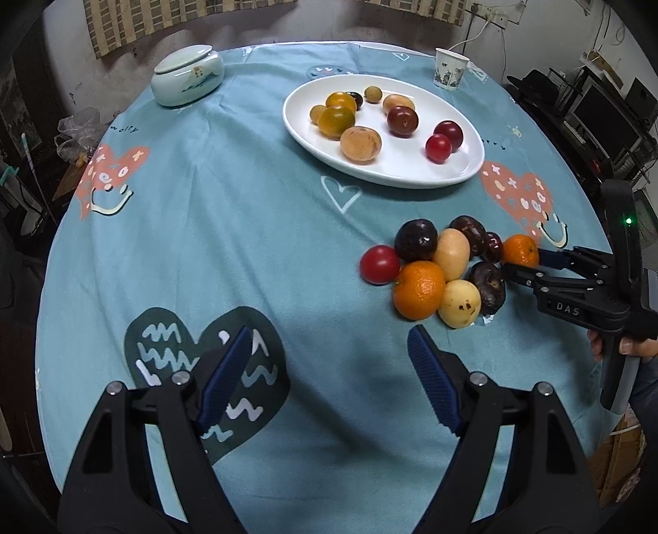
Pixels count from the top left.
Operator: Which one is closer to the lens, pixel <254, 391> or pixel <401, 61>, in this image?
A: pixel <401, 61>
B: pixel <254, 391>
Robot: B
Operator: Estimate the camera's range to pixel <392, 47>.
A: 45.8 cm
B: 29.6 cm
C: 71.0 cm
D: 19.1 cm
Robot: A
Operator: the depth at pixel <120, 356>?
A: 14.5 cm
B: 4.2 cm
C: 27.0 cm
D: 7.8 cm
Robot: A
